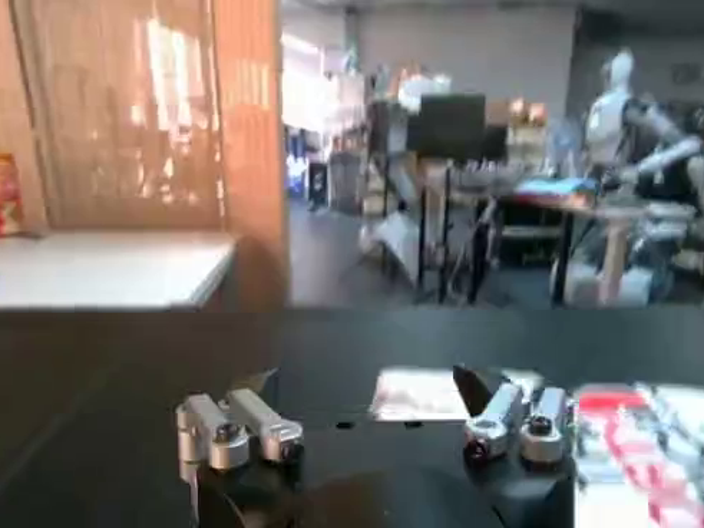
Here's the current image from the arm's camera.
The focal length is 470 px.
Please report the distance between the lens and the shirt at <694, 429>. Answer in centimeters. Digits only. 39.1
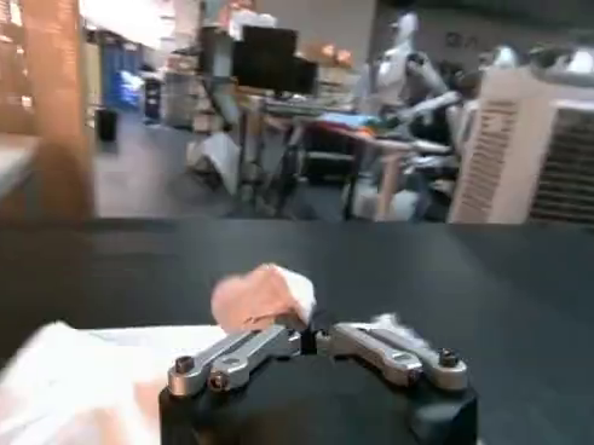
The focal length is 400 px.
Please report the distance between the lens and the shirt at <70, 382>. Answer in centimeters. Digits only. 28.1
